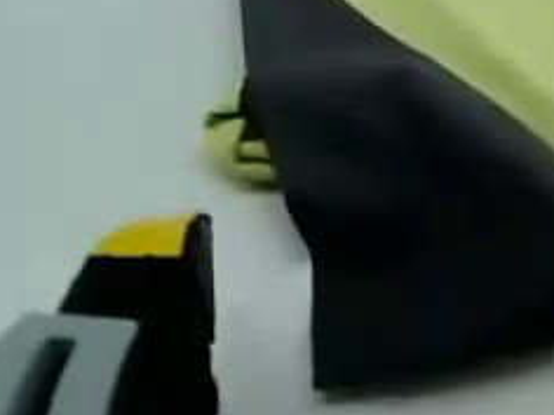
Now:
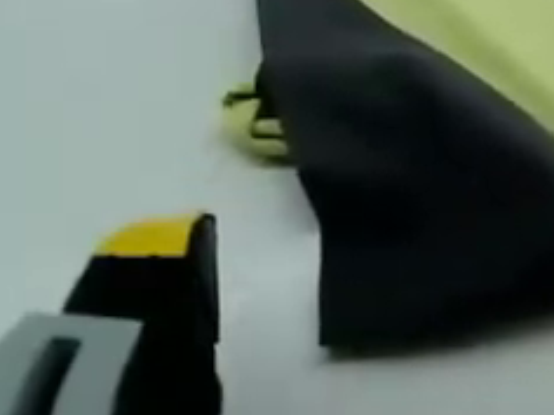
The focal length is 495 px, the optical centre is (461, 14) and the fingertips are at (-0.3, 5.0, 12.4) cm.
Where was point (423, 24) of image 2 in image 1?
[418, 31]
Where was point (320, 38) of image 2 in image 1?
[308, 49]
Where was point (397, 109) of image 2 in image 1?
[391, 127]
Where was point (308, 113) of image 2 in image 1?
[296, 133]
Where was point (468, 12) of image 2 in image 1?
[465, 17]
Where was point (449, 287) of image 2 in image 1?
[450, 322]
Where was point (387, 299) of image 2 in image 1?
[383, 336]
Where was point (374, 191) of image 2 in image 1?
[366, 217]
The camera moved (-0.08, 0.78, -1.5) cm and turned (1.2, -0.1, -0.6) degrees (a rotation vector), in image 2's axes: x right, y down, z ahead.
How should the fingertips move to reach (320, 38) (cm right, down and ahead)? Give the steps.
In image 1: (308, 49)
Lens distortion: small
With the camera's turn undone = (308, 49) rotated by (-1.2, 0.1, 0.6) degrees = (308, 58)
Shift in y = 58 − 38 = 20 px
Pixels from centre = 58 − 14 = 44 px
Depth = (focal length × move down − pixels from centre × move ahead) / shift = (495 × 0.78 − 44 × (-1.5)) / 20 = (386.1 − (-66)) / 20 = 452.1 / 20 = 22.6 cm
Right of the camera ≈ -6.6 cm
Down from the camera ≈ 1.1 cm
From the fingertips = (right, down, depth) − fingertips = (-6.6, 1.1, 22.6) − (-0.3, 5.0, 12.4) = (-6.3, -3.9, 10.2) cm
Between the fingers? no
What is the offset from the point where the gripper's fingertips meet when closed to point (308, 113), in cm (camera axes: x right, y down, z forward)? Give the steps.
In image 1: (296, 133)
Lens distortion: too large to triangulate
Depth by eye ≈ 17.6 cm
Right of the camera ≈ -5.7 cm
Down from the camera ≈ 3.7 cm
From the fingertips = (right, down, depth) − fingertips = (-5.7, 3.7, 17.6) − (-0.3, 5.0, 12.4) = (-5.4, -1.3, 5.2) cm
Between the fingers? no
